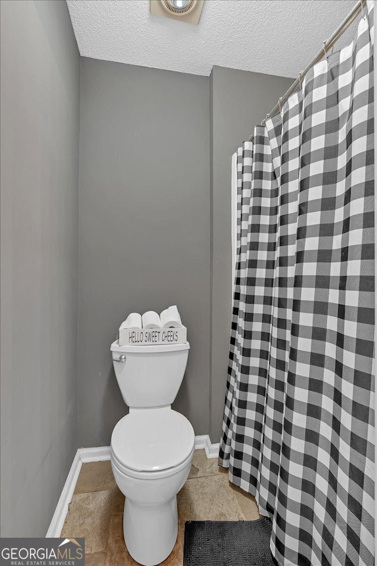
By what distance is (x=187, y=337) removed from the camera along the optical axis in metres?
1.83

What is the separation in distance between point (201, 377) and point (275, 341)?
30.6 inches

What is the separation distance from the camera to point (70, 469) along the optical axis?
1.54 meters

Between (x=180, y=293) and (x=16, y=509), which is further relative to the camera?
(x=180, y=293)

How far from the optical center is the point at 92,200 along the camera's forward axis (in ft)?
5.75

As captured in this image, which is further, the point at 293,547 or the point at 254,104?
the point at 254,104

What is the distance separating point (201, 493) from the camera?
4.89 feet

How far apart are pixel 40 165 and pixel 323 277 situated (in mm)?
1142

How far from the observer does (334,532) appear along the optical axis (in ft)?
2.95

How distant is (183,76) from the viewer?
1.86 m

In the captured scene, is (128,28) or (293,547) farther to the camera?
(128,28)

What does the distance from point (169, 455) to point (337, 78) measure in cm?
153

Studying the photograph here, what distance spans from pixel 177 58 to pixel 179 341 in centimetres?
173

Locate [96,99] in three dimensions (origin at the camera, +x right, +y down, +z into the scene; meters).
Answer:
(-0.57, -1.15, 1.75)

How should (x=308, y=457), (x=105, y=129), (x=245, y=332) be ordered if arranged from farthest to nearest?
(x=105, y=129) → (x=245, y=332) → (x=308, y=457)

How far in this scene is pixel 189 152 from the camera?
1.86 metres

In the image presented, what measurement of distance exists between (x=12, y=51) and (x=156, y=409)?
1597 millimetres

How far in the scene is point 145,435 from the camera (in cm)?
127

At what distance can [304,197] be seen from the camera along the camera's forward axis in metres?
1.05

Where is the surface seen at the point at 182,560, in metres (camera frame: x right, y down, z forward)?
(-0.03, 1.13, 1.15)

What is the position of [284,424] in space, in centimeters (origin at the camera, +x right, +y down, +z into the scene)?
(37, 55, 109)

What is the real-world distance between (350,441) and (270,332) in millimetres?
612

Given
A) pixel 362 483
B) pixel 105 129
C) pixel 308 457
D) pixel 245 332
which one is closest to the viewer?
pixel 362 483
